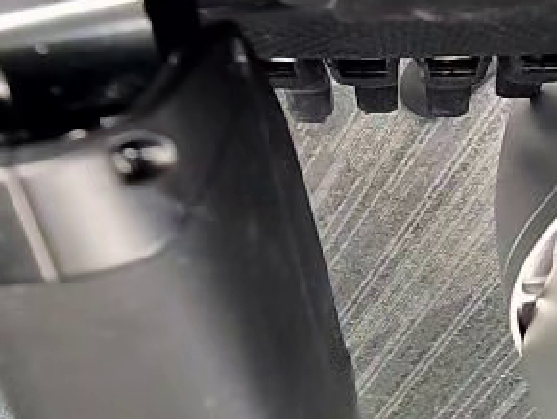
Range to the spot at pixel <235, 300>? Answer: I'd say 5.5 centimetres.
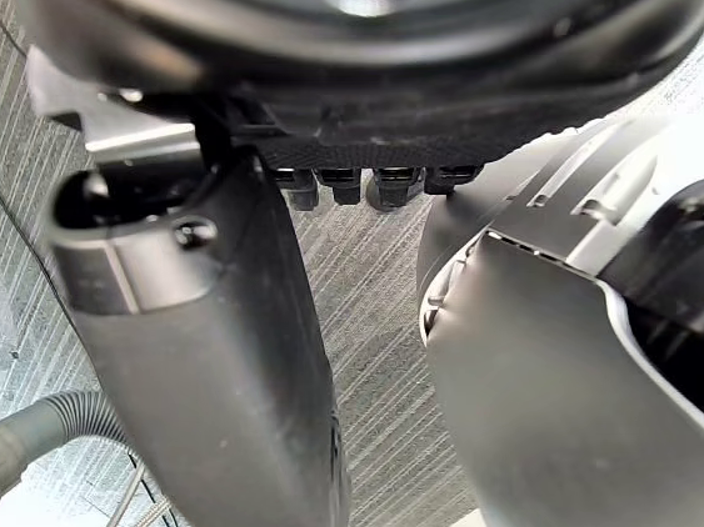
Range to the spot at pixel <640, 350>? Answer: I'd say 7.8 centimetres.
